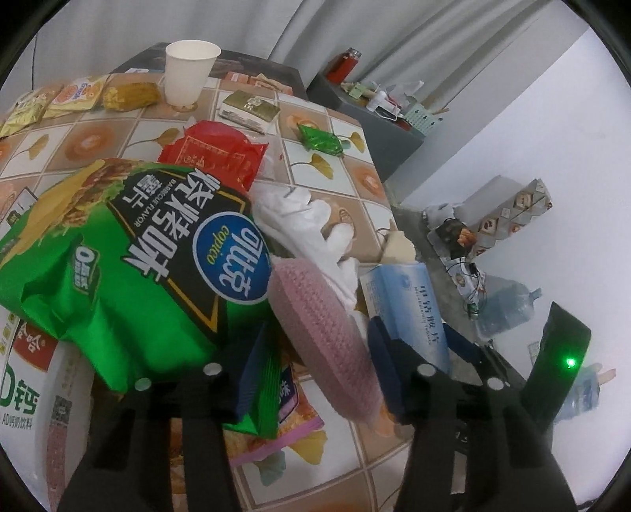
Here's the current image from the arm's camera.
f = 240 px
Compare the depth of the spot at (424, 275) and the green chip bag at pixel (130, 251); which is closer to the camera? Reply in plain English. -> The green chip bag at pixel (130, 251), I think.
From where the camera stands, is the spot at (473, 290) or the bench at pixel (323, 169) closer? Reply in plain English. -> Going with the bench at pixel (323, 169).
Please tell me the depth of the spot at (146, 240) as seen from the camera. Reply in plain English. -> It's 3.6 inches away.
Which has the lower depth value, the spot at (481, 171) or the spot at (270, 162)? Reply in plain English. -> Going with the spot at (270, 162).
